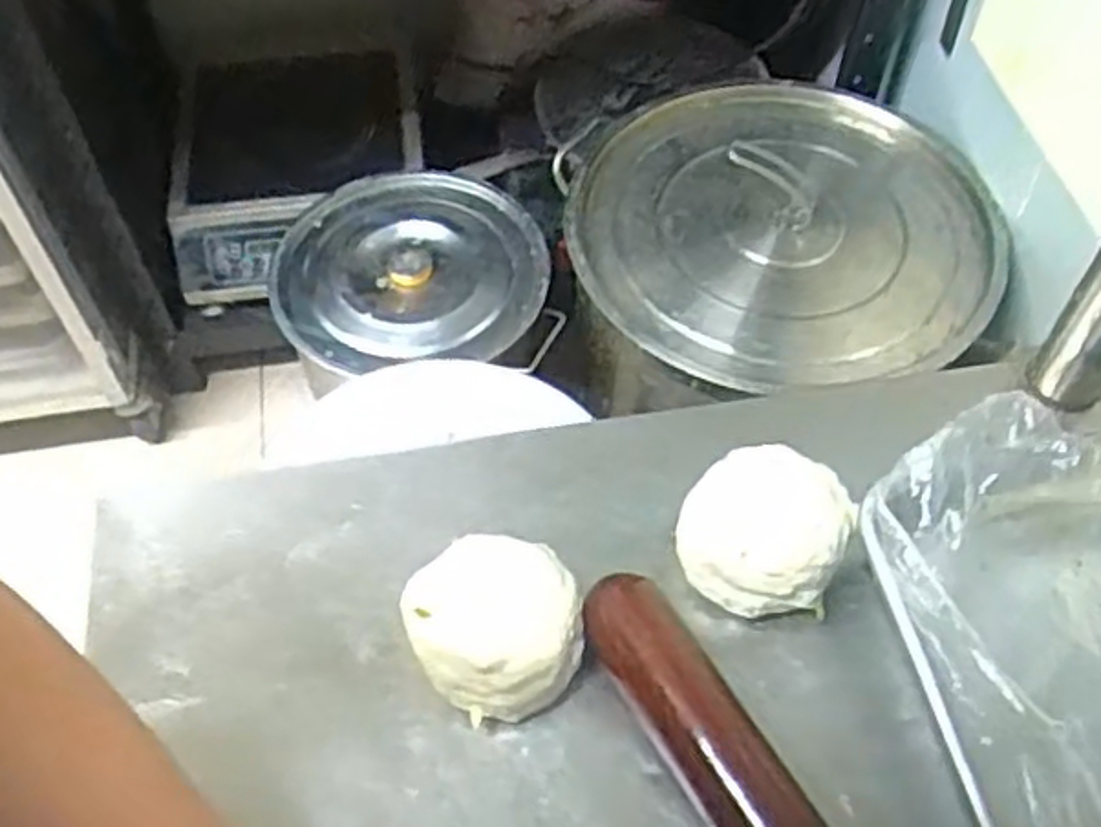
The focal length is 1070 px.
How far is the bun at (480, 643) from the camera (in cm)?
47.9
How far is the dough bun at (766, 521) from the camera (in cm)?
50.2
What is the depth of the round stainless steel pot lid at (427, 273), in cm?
125.4
